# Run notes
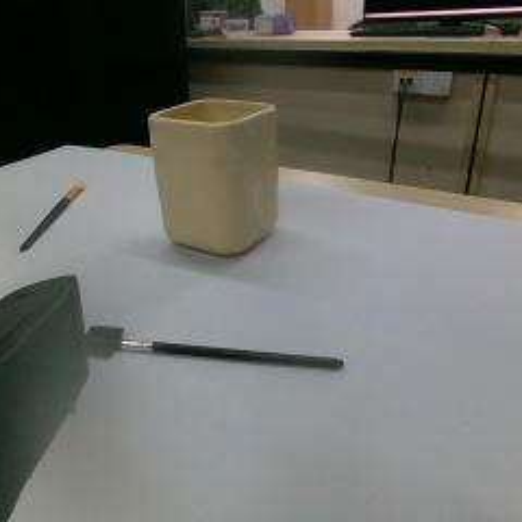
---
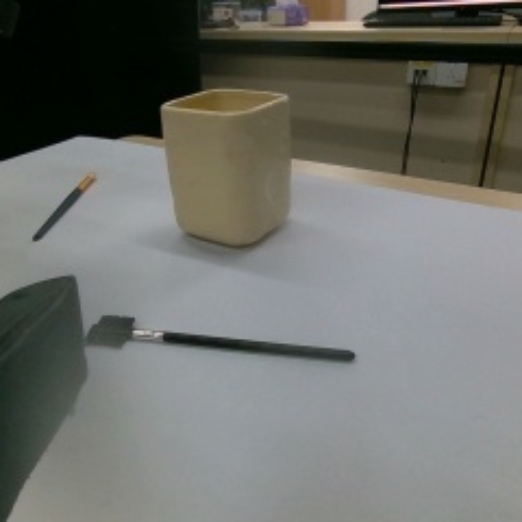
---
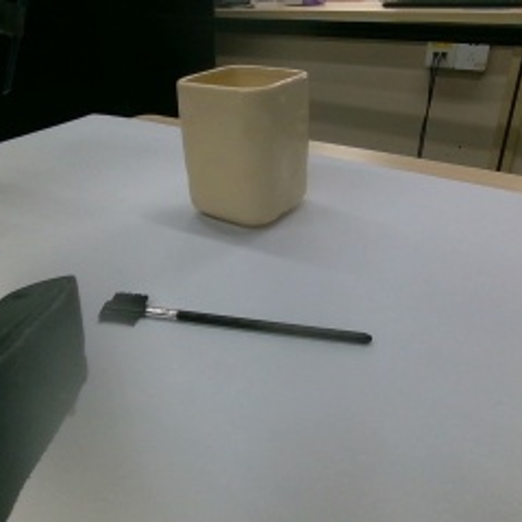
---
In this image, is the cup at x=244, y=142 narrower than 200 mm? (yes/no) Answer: yes
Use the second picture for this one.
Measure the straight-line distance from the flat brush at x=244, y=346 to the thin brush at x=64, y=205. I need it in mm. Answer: approximately 301 mm
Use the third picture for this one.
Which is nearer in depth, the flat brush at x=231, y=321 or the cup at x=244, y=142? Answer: the flat brush
